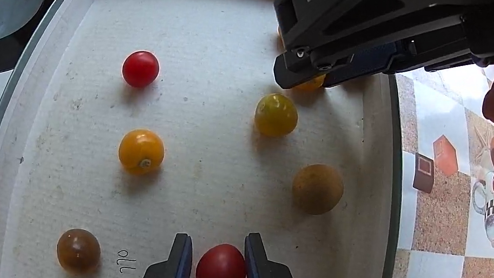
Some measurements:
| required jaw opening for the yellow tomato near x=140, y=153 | 2.1 cm |
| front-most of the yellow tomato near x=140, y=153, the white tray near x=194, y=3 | the yellow tomato |
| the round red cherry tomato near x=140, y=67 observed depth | 13.2 cm |
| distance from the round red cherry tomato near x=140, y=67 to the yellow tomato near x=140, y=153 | 4.8 cm |
